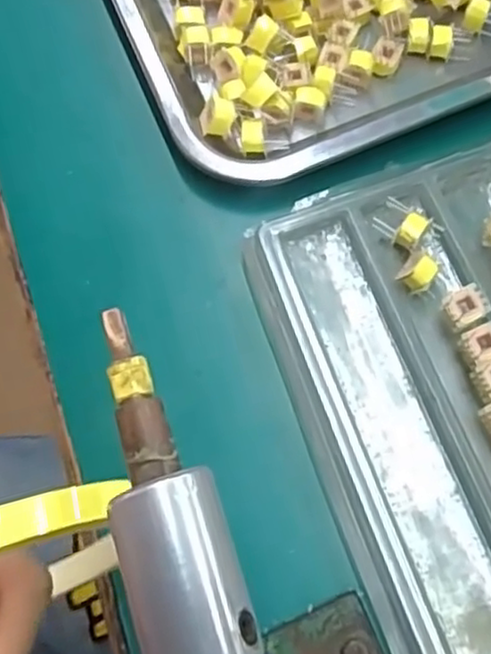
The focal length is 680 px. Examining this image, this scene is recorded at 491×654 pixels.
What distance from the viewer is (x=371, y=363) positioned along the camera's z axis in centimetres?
28.5

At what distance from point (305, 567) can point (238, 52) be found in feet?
0.759

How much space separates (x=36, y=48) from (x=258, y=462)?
0.776 ft

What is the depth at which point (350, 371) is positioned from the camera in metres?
0.285

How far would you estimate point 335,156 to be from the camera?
0.300 m

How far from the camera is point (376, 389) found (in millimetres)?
281

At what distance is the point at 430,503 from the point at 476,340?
0.215 ft

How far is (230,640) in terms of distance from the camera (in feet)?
0.504

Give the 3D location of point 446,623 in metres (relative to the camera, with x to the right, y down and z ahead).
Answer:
(0.075, 0.106, 0.258)

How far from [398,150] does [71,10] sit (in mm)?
190

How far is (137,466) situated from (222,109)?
0.623 ft

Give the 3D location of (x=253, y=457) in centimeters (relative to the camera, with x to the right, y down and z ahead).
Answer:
(0.5, 5.1, 29.0)

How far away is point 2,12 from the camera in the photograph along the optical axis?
357 mm

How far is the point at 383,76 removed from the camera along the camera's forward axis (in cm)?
32.5

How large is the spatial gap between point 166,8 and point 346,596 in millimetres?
292

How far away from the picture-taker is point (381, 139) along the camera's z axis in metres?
0.301

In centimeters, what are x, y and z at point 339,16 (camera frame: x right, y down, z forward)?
(4.8, -15.9, 32.2)

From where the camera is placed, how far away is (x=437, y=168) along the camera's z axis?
0.293 metres
